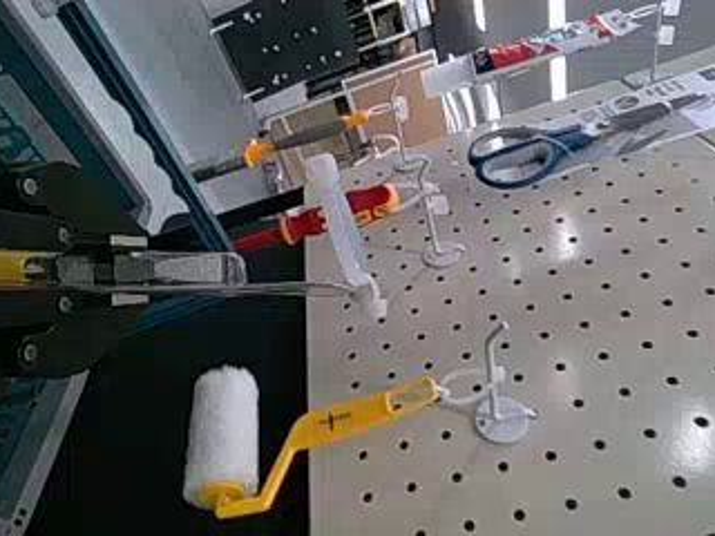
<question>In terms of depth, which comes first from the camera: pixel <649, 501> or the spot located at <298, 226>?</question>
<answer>Pixel <649, 501>.</answer>
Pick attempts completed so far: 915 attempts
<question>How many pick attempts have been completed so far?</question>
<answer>915 attempts</answer>
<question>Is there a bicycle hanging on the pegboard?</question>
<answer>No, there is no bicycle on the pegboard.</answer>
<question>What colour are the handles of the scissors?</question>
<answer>The scissors have dark blue handles.</answer>
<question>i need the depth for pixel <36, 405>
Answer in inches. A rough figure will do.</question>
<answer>Around 11 in.</answer>
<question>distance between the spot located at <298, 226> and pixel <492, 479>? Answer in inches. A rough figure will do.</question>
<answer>Around 9 in.</answer>
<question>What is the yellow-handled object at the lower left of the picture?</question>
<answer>It is a small paint roller with a fluffy white sleeve.</answer>
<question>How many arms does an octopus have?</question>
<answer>An octopus has eight arms.</answer>
